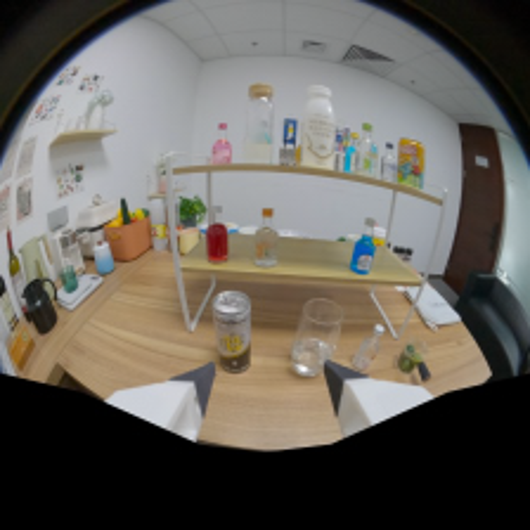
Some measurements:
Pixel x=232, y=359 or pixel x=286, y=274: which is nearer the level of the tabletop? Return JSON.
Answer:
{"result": "pixel x=232, y=359"}
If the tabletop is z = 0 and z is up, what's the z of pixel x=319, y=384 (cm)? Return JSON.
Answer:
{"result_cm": 0.0}
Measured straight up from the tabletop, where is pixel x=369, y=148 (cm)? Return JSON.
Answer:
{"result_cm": 37.7}
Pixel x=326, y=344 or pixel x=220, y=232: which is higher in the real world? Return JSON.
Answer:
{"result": "pixel x=220, y=232"}
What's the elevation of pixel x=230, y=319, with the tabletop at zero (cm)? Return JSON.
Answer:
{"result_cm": 13.3}
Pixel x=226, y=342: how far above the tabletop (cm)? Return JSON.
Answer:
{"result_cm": 8.7}
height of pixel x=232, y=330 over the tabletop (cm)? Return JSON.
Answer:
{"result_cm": 11.4}
